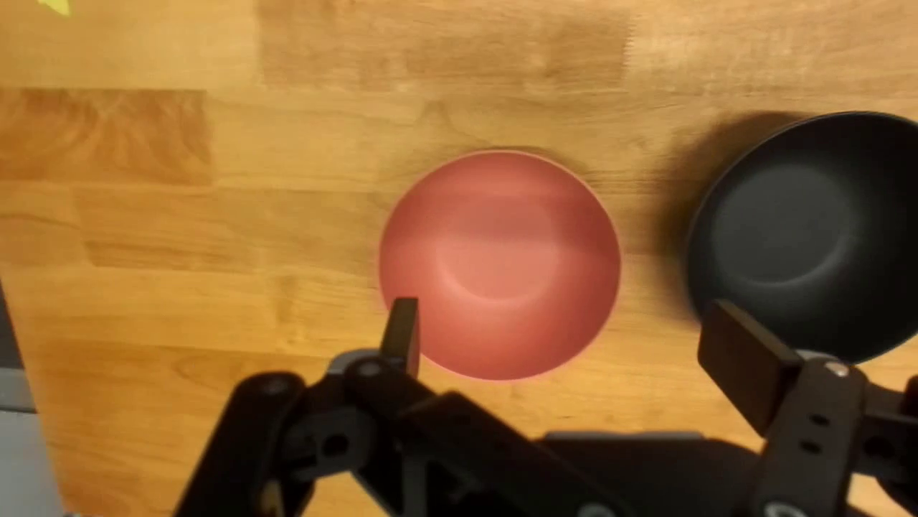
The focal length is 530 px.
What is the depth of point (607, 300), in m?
0.387
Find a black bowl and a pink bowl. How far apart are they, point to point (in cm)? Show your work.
Black bowl: pixel (785, 222), depth ≈ 39.5 cm
Pink bowl: pixel (500, 261), depth ≈ 42.9 cm
Offset in the image plane ≈ 21.4 cm
Depth offset = 42.9 − 39.5 = 3.4 cm
Distance = √(offset in the image plane² + depth offset²) = √(21.4² + 3.4²) = 21.7 cm
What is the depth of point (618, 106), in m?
0.384
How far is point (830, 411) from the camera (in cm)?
9.4
